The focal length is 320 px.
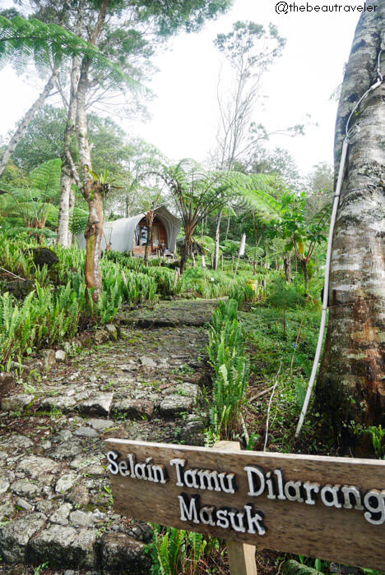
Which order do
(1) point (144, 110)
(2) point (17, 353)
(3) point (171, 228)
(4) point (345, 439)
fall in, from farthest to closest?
(3) point (171, 228)
(1) point (144, 110)
(2) point (17, 353)
(4) point (345, 439)

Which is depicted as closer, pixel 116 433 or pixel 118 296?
pixel 116 433

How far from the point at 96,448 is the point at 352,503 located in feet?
5.17

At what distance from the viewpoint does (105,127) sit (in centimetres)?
2152

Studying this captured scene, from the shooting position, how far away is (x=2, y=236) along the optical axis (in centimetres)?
485

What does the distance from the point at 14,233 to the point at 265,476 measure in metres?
7.92

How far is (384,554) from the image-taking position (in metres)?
0.69

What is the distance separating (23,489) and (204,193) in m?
7.50

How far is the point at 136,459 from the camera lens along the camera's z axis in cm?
93

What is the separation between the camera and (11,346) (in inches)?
103

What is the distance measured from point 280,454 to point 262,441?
1047mm

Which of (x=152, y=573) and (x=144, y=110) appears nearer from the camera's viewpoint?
(x=152, y=573)

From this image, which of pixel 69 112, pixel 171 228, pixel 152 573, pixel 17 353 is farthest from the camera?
pixel 171 228

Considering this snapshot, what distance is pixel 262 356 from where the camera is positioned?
9.59 ft

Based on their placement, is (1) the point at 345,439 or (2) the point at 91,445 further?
(2) the point at 91,445

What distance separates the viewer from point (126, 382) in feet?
8.67

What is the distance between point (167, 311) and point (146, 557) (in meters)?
3.84

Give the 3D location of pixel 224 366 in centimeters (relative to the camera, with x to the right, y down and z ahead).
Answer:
(17, 43, 173)

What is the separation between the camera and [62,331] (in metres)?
3.02

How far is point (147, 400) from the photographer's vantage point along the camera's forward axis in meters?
2.34

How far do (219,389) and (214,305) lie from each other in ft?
12.0

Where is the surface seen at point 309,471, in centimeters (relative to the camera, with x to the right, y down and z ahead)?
(27, 42, 74)

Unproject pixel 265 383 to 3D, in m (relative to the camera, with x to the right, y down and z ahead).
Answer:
(0.55, 0.72, 2.44)
